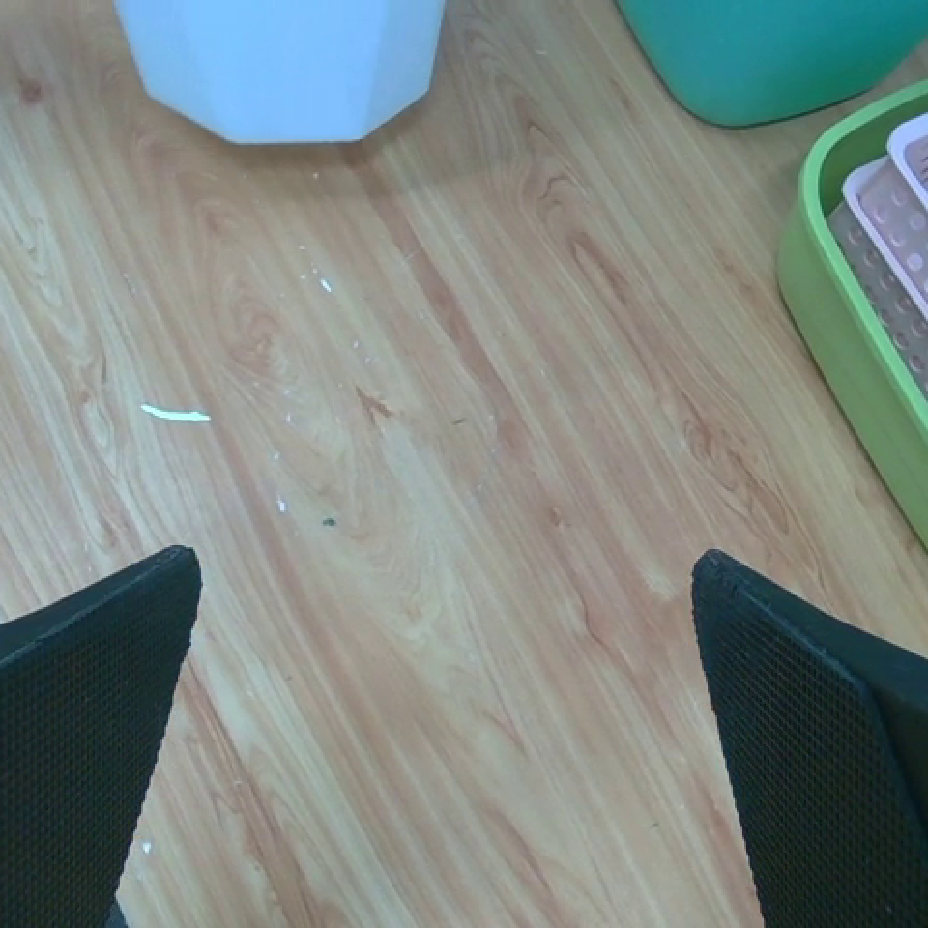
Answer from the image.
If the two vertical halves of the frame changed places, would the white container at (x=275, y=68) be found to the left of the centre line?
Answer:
no
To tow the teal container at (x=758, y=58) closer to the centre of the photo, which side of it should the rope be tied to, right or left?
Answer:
left
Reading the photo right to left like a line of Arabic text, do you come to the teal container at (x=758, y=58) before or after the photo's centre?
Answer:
before
